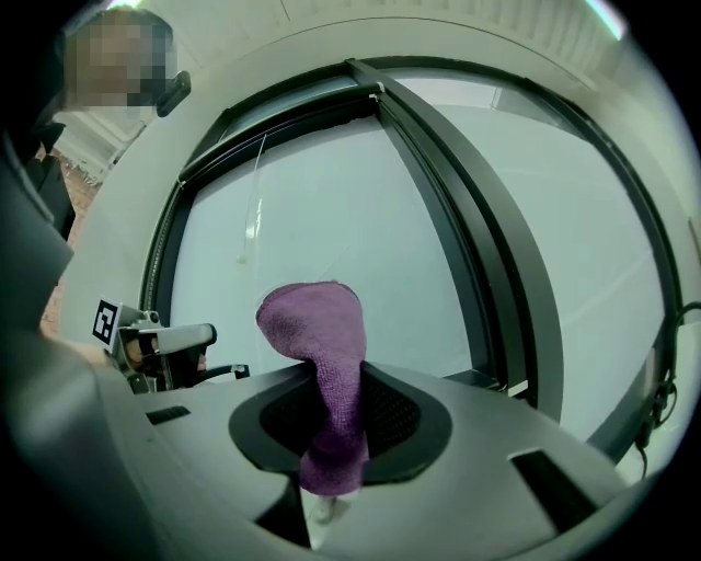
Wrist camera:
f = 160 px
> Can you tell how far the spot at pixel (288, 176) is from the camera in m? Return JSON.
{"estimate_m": 0.406}
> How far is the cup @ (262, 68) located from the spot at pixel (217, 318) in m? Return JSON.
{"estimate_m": null}
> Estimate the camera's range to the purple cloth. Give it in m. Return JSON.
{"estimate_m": 0.097}
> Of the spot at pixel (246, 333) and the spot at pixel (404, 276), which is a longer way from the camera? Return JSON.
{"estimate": "spot at pixel (246, 333)"}
